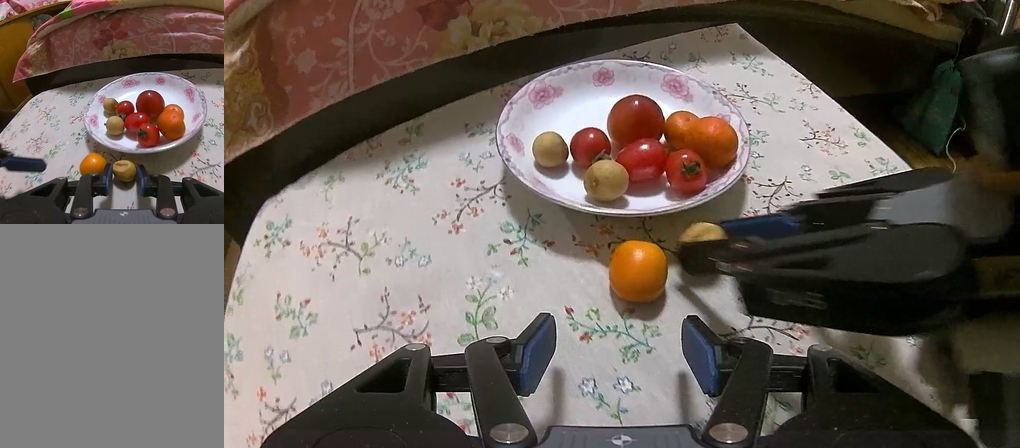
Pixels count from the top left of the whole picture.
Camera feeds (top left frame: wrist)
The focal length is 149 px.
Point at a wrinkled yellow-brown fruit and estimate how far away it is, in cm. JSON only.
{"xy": [124, 170], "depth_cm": 14.1}
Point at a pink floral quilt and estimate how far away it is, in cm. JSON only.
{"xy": [142, 38], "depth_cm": 25.7}
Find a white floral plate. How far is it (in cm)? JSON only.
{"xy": [132, 90], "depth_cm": 27.5}
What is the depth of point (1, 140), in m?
0.28
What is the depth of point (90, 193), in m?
0.08
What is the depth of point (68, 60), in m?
0.34
